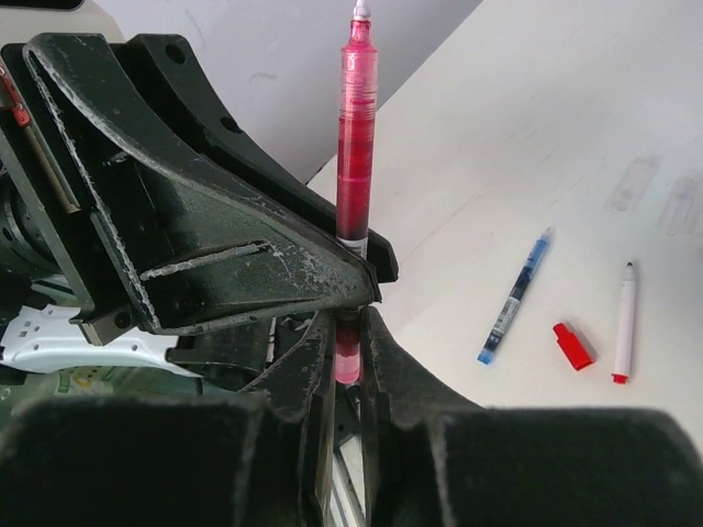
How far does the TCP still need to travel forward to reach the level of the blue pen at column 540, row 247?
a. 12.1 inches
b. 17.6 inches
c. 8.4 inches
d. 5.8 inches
d.
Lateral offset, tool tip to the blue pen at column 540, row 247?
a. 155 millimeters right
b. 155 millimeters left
a.
